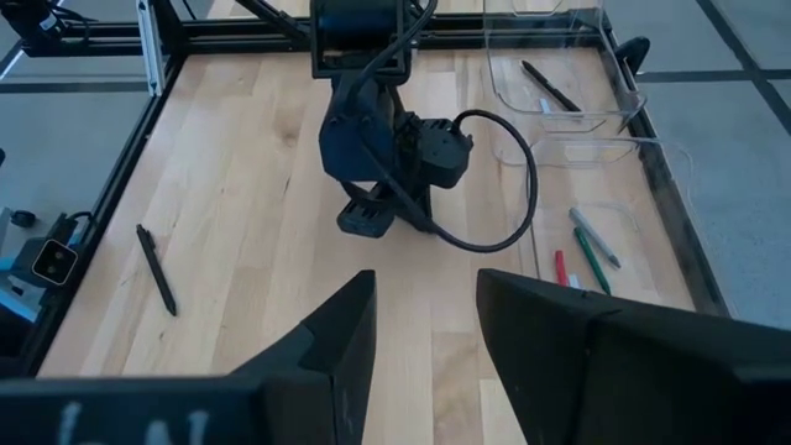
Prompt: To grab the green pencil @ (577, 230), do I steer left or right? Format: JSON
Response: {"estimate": "right"}

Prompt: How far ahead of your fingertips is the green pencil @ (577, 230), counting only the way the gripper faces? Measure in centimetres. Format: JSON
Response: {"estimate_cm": 36.0}

